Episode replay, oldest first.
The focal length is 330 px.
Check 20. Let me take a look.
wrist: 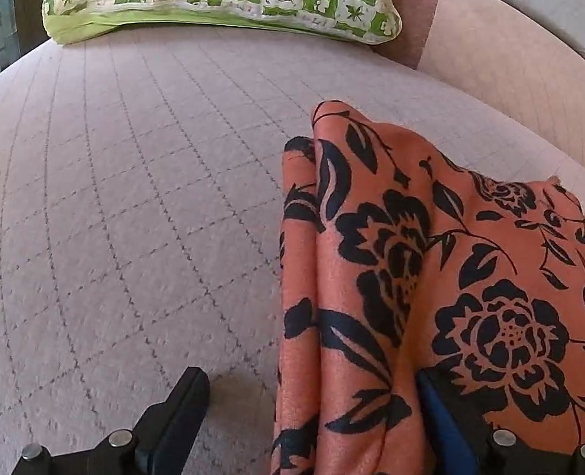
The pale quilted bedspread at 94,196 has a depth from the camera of 17.3 centimetres.
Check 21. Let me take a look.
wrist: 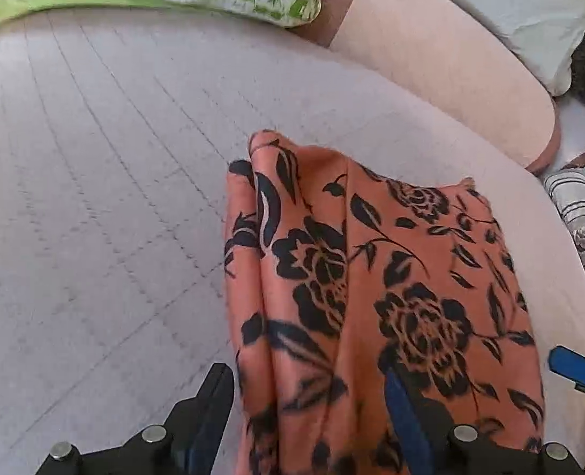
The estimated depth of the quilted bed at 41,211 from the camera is 15.6 centimetres.
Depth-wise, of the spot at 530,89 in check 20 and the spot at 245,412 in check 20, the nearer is the spot at 245,412 in check 20.
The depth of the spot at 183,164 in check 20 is 20.4 centimetres.
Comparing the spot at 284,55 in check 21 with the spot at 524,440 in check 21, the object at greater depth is the spot at 284,55 in check 21.
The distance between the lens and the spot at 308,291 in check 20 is 10.4 centimetres.
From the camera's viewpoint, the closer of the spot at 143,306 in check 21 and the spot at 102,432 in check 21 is the spot at 102,432 in check 21.
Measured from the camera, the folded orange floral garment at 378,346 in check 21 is 14.7 centimetres away.
